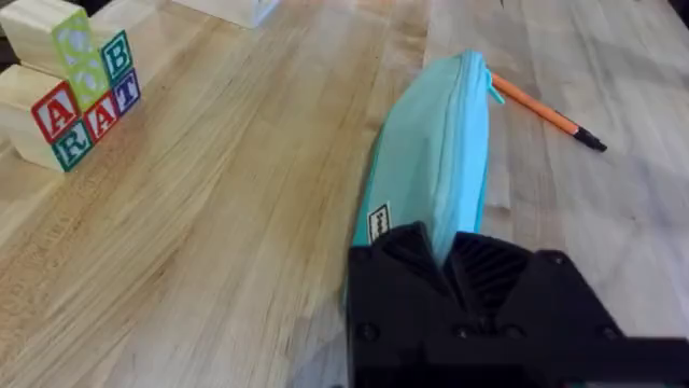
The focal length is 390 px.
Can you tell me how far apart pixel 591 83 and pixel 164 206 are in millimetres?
500

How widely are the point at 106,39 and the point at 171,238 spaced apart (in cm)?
13.9

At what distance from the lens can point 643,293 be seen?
0.30 metres

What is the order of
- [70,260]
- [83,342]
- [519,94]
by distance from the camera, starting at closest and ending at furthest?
[83,342]
[70,260]
[519,94]

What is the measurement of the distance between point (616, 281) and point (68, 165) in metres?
0.40

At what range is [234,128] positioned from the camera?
1.035ft

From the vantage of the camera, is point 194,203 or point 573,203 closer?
point 194,203

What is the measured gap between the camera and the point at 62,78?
23.4cm

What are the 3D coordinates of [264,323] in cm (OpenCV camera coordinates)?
(-4.5, 7.3, 22.9)

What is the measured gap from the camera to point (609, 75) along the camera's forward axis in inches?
19.80

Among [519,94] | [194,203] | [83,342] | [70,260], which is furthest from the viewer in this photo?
[519,94]

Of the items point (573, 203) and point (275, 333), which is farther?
point (573, 203)

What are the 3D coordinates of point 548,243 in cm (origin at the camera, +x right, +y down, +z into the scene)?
(16.4, 3.5, 31.1)

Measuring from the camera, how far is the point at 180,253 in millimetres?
245

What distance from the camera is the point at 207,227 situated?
0.26 metres

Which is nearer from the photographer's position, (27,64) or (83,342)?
(83,342)

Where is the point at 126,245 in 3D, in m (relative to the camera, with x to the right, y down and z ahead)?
(-0.132, 0.029, 0.241)

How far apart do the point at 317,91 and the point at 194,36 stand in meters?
0.13

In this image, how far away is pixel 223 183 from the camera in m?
0.28

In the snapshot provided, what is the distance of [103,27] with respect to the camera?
26.5 cm

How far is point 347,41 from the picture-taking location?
0.42 metres

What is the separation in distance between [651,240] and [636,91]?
0.838 ft

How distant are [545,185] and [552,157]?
44 mm
